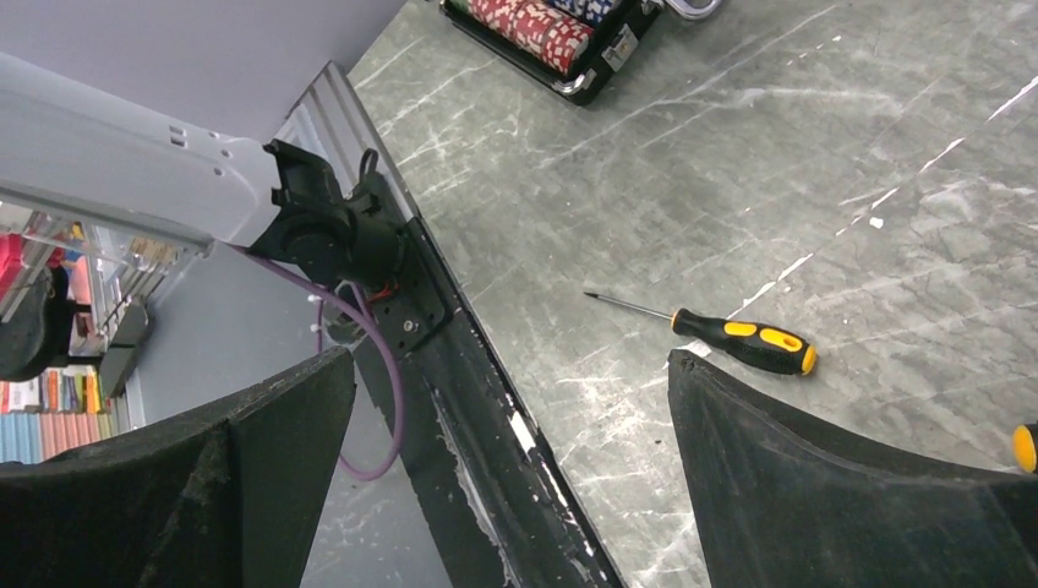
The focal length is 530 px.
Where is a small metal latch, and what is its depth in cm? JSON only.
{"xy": [617, 52], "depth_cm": 39.5}
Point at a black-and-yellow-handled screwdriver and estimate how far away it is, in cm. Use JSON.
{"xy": [772, 349], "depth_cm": 30.0}
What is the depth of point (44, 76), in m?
0.281
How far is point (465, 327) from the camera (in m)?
0.450
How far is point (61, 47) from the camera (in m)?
0.515
